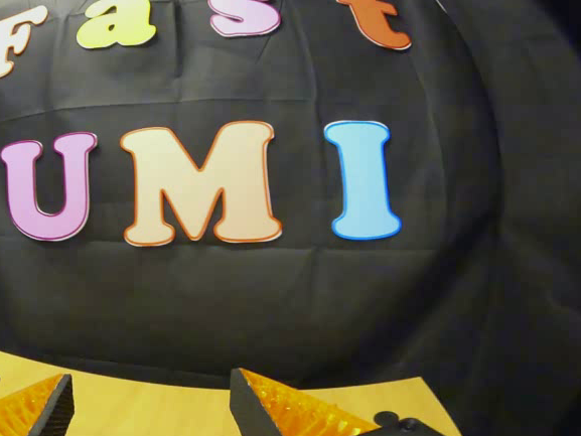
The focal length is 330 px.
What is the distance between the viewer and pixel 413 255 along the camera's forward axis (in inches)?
30.36

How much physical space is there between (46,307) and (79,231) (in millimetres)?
266

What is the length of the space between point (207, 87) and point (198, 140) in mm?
158

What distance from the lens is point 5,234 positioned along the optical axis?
0.646m

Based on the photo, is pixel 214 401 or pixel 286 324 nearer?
pixel 214 401

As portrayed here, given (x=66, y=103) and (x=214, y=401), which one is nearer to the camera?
(x=214, y=401)

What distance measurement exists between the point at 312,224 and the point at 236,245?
7.04 inches

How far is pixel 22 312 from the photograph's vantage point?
64.7 centimetres

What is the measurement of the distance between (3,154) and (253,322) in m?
0.850

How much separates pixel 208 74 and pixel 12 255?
0.759 m

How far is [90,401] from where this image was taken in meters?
0.480

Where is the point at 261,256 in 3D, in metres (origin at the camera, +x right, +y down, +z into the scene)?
(-0.063, 0.093, 0.728)

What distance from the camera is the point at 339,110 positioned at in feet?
2.489

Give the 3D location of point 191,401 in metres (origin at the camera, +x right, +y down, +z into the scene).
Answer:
(-0.169, 0.428, 0.569)

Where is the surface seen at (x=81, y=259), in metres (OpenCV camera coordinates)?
(-0.498, 0.108, 0.676)

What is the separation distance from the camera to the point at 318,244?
0.743 meters

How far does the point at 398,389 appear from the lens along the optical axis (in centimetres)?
66.5

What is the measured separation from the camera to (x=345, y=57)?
0.773m

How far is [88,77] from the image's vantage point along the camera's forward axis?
696mm

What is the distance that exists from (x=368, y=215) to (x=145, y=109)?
0.586m

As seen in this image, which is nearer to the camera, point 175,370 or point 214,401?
point 214,401
